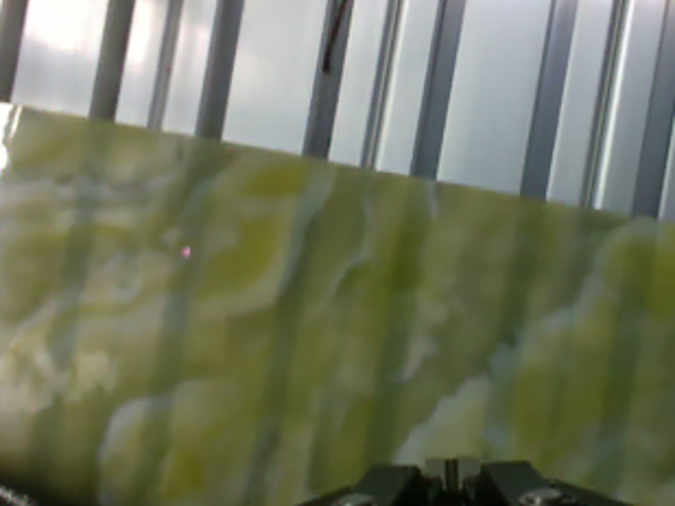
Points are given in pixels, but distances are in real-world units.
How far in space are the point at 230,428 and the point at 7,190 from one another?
120 mm

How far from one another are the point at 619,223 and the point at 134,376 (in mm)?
183

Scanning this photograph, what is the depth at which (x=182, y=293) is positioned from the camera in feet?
1.210

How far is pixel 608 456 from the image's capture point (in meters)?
0.338

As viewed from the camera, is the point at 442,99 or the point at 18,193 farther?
the point at 18,193

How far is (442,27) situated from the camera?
0.350 metres

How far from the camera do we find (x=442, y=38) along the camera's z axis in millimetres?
350

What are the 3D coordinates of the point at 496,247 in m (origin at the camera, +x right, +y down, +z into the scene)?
(0.056, -0.002, 0.345)

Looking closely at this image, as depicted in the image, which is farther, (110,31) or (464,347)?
(110,31)

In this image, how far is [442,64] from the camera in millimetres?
350

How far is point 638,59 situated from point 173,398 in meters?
0.206

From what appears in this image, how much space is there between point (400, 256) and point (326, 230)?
2.9cm

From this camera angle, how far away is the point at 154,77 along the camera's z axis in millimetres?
371

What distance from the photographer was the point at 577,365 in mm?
340

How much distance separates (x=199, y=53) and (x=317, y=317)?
4.16 inches

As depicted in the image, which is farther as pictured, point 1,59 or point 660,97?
point 1,59

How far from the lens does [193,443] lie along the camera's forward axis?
0.368 metres

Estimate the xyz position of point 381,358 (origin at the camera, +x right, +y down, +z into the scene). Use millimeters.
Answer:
(16, 38, 354)

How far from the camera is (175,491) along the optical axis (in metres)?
0.369

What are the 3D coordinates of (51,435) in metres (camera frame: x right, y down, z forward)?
(-0.102, 0.065, 0.379)

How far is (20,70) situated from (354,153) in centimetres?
12.8
